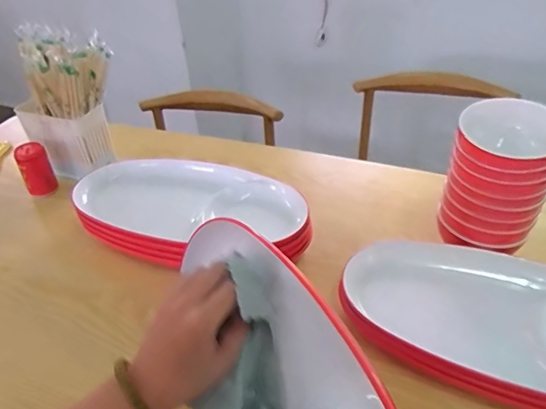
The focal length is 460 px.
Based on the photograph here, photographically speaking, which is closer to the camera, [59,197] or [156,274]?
[156,274]

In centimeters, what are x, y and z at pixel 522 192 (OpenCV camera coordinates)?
(27.4, -1.3, 52.5)

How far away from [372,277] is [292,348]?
0.196 meters

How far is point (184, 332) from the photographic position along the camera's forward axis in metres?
0.381

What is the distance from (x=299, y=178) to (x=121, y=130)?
40.0 cm

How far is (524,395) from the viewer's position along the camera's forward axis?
0.443 metres

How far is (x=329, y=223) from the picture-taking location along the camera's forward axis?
2.272 feet

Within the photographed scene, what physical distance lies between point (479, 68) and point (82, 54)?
1365 mm

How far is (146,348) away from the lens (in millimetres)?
398

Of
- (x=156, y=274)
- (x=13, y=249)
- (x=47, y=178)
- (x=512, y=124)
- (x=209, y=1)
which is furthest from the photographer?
(x=209, y=1)

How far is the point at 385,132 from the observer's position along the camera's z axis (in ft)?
4.752

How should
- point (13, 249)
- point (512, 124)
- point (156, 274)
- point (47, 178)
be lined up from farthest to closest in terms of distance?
point (47, 178), point (13, 249), point (156, 274), point (512, 124)

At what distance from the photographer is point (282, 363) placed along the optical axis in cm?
40.7

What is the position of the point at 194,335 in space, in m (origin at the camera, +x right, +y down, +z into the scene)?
(-0.065, 0.109, 0.380)

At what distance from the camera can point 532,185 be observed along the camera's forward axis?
51.9 centimetres

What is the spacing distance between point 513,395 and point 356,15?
136.1 centimetres

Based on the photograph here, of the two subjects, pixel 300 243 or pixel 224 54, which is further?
pixel 224 54

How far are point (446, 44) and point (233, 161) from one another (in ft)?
3.563

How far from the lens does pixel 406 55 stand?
1.591 metres

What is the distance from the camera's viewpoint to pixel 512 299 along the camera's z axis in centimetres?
52.1

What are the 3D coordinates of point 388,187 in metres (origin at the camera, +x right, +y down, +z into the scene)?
(0.185, -0.027, 0.756)

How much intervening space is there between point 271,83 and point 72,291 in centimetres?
128.0

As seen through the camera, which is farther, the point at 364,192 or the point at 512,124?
the point at 364,192
